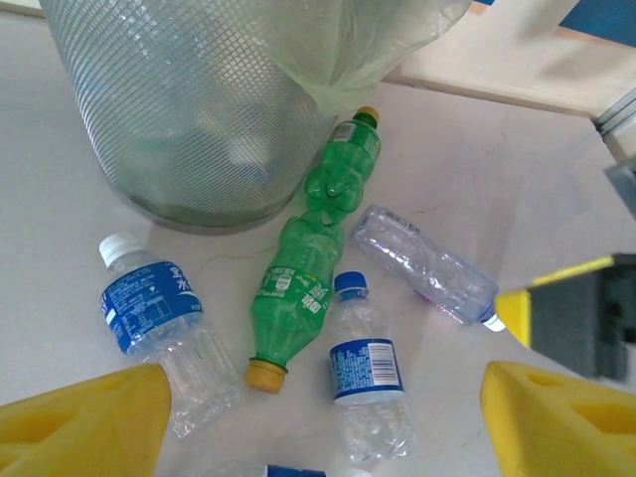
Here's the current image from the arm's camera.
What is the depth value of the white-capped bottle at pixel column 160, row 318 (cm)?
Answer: 27.0 centimetres
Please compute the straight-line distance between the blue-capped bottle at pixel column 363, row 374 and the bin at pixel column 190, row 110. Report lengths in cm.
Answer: 22.5 centimetres
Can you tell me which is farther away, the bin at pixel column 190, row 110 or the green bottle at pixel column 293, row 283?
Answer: The green bottle
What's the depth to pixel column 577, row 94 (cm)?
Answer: 70.6 centimetres
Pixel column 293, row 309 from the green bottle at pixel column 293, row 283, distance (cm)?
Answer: 2.1 centimetres
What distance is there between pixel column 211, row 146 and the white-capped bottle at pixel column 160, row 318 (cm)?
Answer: 12.3 centimetres
